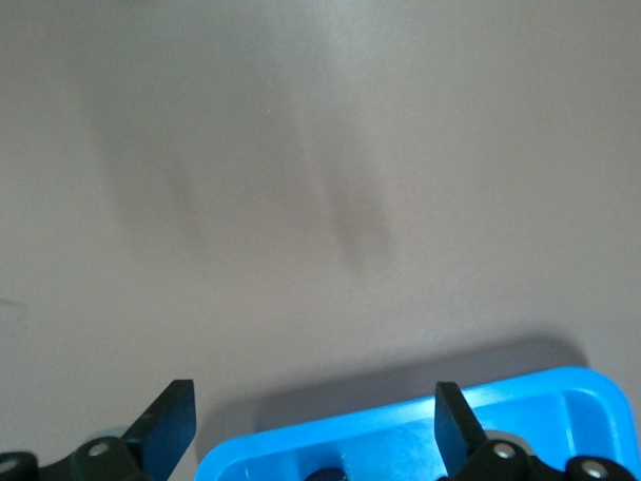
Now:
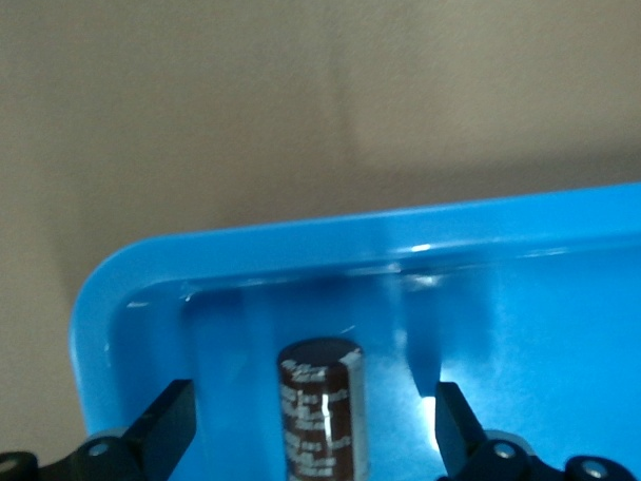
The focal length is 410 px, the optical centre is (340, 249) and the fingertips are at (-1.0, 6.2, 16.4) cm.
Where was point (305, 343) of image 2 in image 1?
[316, 475]
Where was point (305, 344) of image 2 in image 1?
[316, 476]
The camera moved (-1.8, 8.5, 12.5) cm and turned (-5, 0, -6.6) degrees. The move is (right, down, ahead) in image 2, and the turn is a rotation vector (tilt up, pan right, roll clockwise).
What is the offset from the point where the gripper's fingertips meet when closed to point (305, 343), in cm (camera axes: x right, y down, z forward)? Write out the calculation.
Same point in image 1: (316, 475)
Lens distortion: small
With the camera's turn undone = (316, 475) rotated by (5, 0, 6.6) degrees = (294, 426)
Shift in y = 426 − 343 = 83 px
Pixels from centre = 426 − 249 = 177 px
Depth = (focal length × move down − pixels from centre × move ahead) / shift = (410 × 8.5 − 177 × 12.5) / 83 = (3485 − 2212.5) / 83 = 1272.5 / 83 = 15.3 cm
Right of the camera = (x − centre x) × depth / focal length = (305 − 340) × 15.3 / 410 = -1.3 cm
Down from the camera = (y − centre y) × depth / focal length = (343 − 249) × 15.3 / 410 = 3.5 cm
From the fingertips = (right, down, depth) − fingertips = (-1.3, 3.5, 15.3) − (-1.0, 6.2, 16.4) = (-0.3, -2.7, -1.1) cm
Would closing now pinch that exact spot? no
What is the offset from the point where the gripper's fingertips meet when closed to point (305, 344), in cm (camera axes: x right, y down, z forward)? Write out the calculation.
Same point in image 1: (316, 476)
Lens distortion: small
With the camera's turn undone = (316, 476) rotated by (5, 0, 6.6) degrees = (294, 427)
Shift in y = 427 − 344 = 83 px
Pixels from centre = 427 − 249 = 178 px
Depth = (focal length × move down − pixels from centre × move ahead) / shift = (410 × 8.5 − 178 × 12.5) / 83 = (3485 − 2225) / 83 = 1260 / 83 = 15.2 cm
Right of the camera = (x − centre x) × depth / focal length = (305 − 340) × 15.2 / 410 = -1.3 cm
Down from the camera = (y − centre y) × depth / focal length = (344 − 249) × 15.2 / 410 = 3.5 cm
From the fingertips = (right, down, depth) − fingertips = (-1.3, 3.5, 15.2) − (-1.0, 6.2, 16.4) = (-0.3, -2.7, -1.2) cm
Would closing now pinch that exact spot? no
